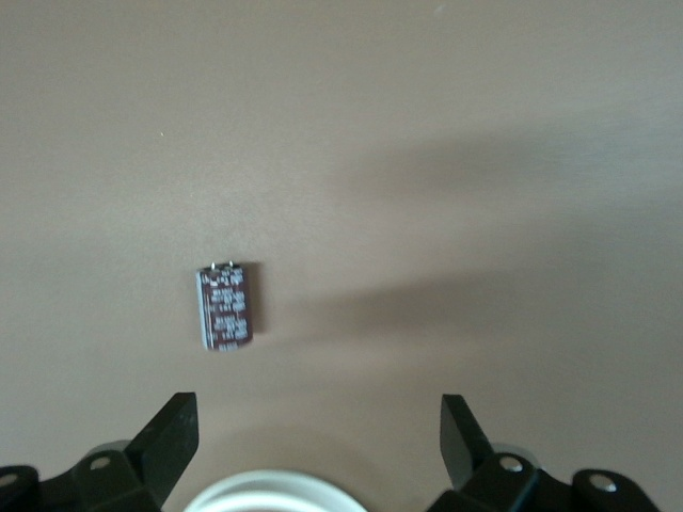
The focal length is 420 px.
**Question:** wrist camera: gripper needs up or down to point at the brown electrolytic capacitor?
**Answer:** Up

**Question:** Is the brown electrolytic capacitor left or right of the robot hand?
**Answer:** Left

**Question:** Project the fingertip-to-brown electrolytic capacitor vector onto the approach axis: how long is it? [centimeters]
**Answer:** 7.4 cm

